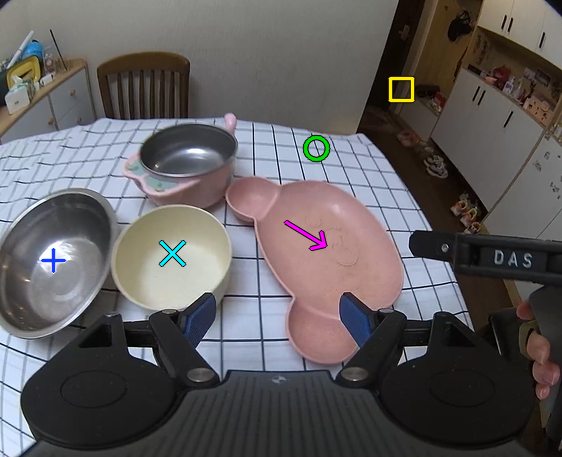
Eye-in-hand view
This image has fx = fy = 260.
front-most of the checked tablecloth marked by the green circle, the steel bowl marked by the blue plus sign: steel bowl
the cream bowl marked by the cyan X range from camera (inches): 10.7
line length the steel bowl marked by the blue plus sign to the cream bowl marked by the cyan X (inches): 6.6
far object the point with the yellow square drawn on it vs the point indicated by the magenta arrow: point with the yellow square drawn on it
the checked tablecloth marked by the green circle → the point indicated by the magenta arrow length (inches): 8.8
